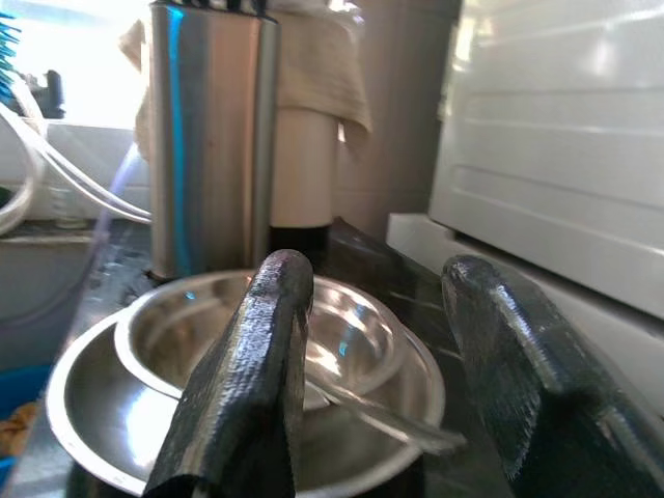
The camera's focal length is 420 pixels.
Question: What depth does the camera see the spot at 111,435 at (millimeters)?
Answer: It's 177 mm away.

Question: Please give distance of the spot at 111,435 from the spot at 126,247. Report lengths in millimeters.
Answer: Estimated: 323 mm.

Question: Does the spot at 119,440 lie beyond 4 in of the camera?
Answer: yes

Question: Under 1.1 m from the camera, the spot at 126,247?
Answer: yes

